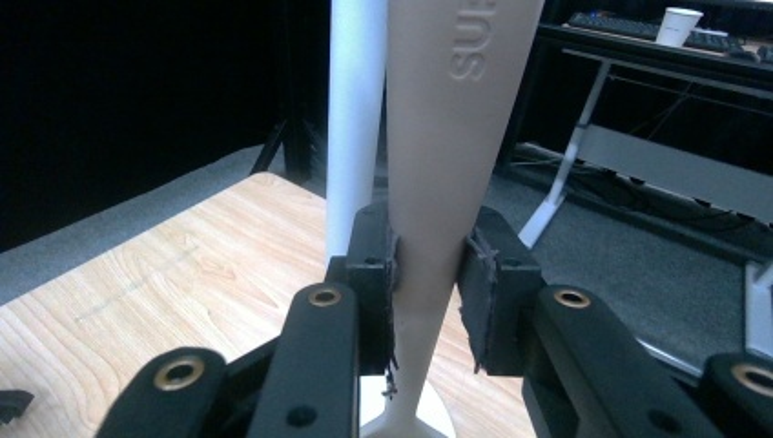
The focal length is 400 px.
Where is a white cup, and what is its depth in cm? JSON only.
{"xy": [680, 24], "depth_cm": 87.9}
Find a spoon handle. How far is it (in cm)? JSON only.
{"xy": [447, 137], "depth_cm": 7.2}
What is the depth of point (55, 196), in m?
1.18
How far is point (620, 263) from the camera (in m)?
1.40
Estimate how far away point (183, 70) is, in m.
1.31
